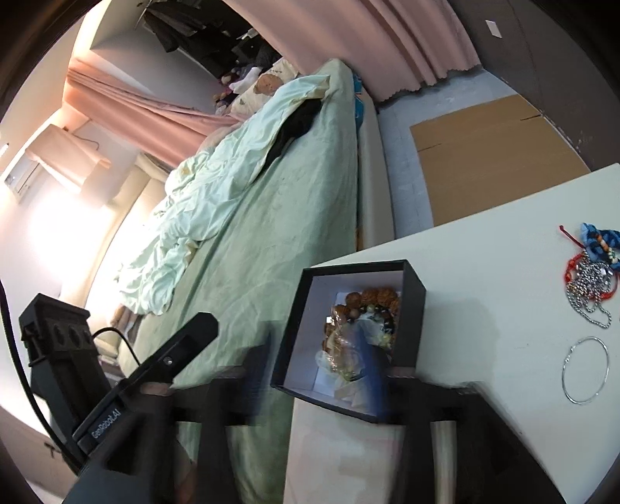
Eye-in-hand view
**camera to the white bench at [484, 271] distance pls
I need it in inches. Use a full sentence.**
Measured from the camera, the white bench at [484, 271] is 6.6 in away.

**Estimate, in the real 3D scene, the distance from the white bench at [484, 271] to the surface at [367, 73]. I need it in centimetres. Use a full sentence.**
The white bench at [484, 271] and the surface at [367, 73] sit about 144.3 cm from each other.

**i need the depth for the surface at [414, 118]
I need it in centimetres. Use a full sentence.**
Relative to the camera, the surface at [414, 118] sits at a depth of 101.3 cm.

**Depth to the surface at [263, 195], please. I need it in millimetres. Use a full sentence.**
The surface at [263, 195] is at a depth of 546 mm.

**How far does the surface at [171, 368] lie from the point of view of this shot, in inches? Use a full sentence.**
The z-distance from the camera to the surface at [171, 368] is 4.1 in.

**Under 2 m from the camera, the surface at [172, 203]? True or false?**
True

